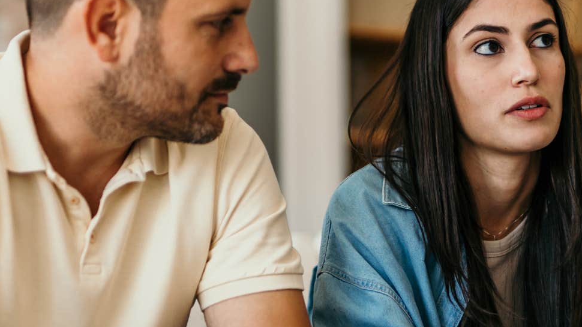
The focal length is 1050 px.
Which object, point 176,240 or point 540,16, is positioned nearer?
point 176,240

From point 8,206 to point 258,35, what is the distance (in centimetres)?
264

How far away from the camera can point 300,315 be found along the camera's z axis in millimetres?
1276

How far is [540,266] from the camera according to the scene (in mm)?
1465

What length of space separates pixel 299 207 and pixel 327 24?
1.98ft

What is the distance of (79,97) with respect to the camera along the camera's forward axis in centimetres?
122

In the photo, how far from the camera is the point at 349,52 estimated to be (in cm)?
359

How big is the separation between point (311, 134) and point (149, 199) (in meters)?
2.11

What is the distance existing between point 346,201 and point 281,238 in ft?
0.51

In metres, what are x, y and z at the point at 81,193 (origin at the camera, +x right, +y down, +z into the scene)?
(-0.25, 0.04, 1.26)

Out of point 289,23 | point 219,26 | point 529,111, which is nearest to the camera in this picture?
point 219,26

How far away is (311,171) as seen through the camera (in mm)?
3377

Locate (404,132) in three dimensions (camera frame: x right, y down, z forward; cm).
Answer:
(17, -4, 153)

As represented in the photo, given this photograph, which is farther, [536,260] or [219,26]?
[536,260]

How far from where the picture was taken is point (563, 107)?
1.54 meters

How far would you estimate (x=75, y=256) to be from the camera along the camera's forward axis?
1216mm

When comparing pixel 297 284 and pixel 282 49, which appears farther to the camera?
pixel 282 49

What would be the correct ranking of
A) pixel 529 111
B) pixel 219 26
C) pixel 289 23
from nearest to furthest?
pixel 219 26
pixel 529 111
pixel 289 23

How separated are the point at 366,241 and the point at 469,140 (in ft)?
0.83

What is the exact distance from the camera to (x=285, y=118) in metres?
3.55

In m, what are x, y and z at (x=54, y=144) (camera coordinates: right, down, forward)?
(-0.28, -0.02, 1.25)

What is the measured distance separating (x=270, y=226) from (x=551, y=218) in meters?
0.44

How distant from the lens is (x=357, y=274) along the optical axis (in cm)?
136
